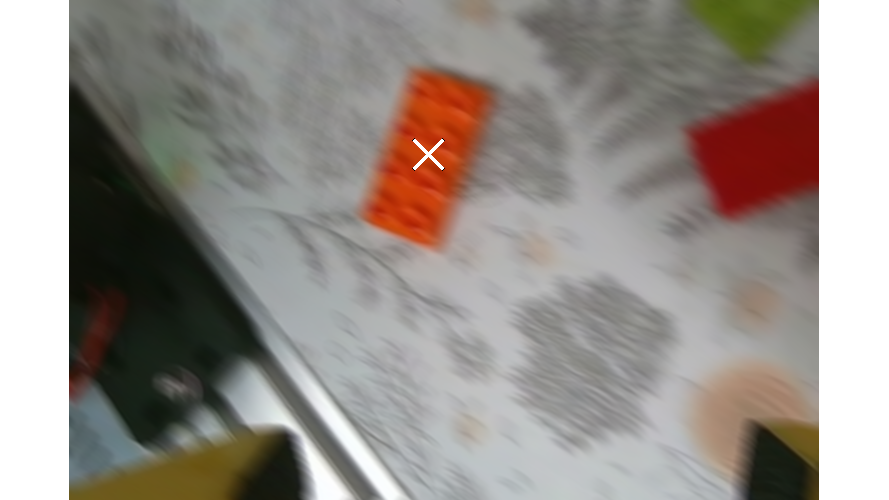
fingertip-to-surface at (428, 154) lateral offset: 3.3cm to the left
